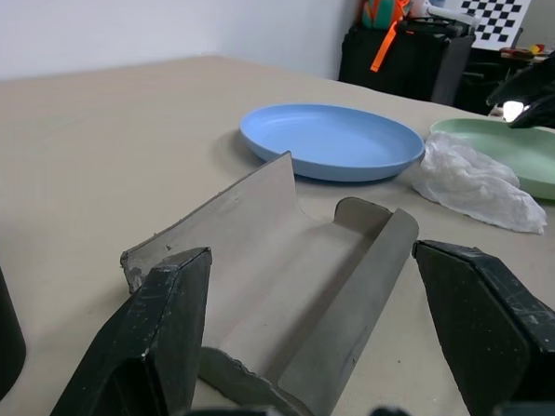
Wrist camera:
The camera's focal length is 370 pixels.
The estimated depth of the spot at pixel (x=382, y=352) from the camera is 18 cm.
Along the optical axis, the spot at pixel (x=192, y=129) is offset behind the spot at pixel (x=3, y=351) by 27 cm.
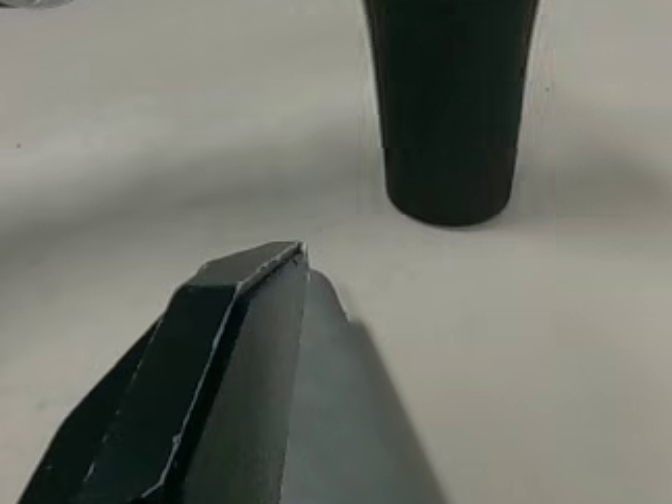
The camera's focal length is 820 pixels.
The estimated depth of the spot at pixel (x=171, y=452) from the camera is 7 cm.
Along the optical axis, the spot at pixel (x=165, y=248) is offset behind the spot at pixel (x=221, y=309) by 26 cm.
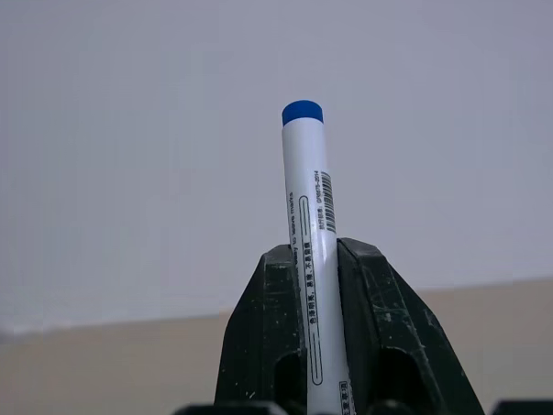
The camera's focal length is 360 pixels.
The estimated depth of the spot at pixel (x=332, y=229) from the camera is 10 cm.
